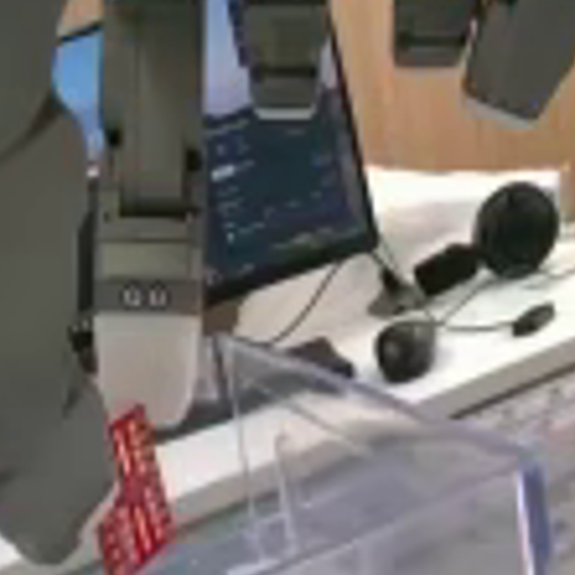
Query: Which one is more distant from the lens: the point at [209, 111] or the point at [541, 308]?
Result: point at [209, 111]
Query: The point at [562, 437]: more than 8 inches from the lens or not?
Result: yes
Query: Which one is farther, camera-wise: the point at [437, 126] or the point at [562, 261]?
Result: point at [437, 126]
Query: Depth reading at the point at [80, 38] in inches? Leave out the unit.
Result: 38.0
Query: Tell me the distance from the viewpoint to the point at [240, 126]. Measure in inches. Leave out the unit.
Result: 38.4
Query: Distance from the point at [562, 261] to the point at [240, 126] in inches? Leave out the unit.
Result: 18.7
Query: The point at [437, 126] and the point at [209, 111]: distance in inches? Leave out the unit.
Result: 76.0
